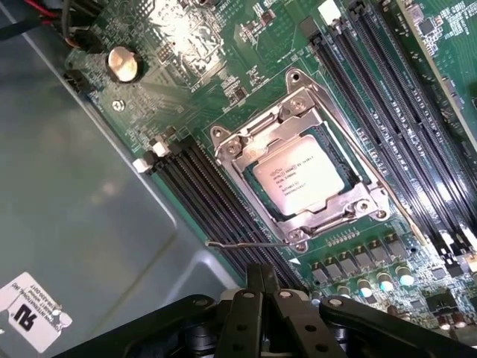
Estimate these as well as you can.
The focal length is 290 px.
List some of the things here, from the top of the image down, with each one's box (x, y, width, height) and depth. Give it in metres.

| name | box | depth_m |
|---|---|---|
| green motherboard | [66, 0, 411, 329] | 0.177 |
| black RAM slot | [350, 1, 127, 226] | 0.135 |
| black RAM slot | [303, 21, 148, 236] | 0.144 |
| black RAM slot | [332, 28, 131, 209] | 0.140 |
| metal CPU socket bracket | [210, 69, 181, 182] | 0.155 |
| silver metal screw | [112, 100, 14, 12] | 0.193 |
| black RAM slot | [155, 137, 148, 152] | 0.199 |
| silver metal screw | [227, 140, 14, 15] | 0.178 |
| cylindrical capacitor | [396, 266, 18, 20] | 0.180 |
| cylindrical capacitor | [377, 272, 17, 20] | 0.186 |
| cylindrical capacitor | [357, 279, 16, 19] | 0.192 |
| cylindrical capacitor | [337, 286, 14, 12] | 0.202 |
| cylindrical capacitor | [387, 305, 12, 12] | 0.202 |
| cylindrical capacitor | [451, 312, 16, 16] | 0.180 |
| cylindrical capacitor | [437, 315, 14, 15] | 0.183 |

